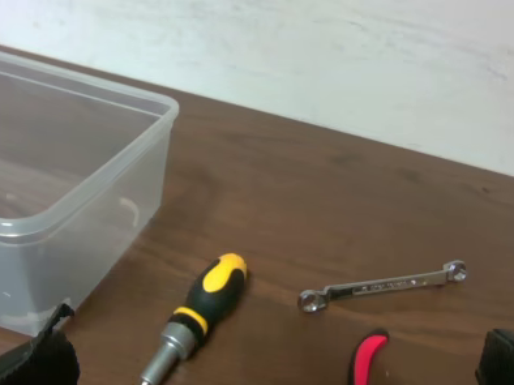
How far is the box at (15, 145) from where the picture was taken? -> 0.374 meters
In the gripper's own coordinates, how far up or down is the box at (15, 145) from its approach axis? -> down 0.032 meters
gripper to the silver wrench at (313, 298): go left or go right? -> right
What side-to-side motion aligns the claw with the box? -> left 0.233 meters
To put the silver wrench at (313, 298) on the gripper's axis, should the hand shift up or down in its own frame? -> down
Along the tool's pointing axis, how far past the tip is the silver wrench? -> 0.196 meters
